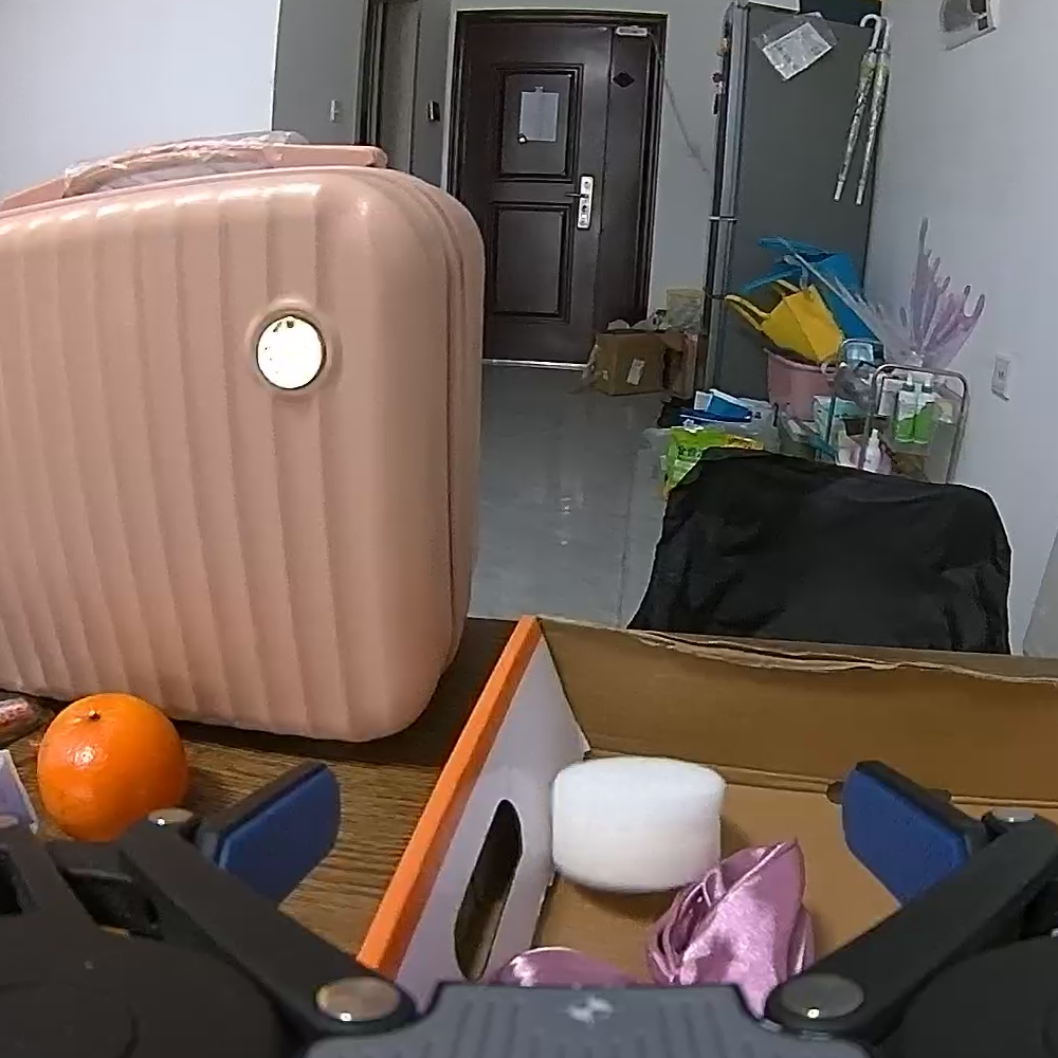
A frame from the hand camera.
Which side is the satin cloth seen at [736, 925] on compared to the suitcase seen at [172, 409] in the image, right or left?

right

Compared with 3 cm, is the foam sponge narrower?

nope

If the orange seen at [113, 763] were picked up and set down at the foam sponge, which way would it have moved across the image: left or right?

right

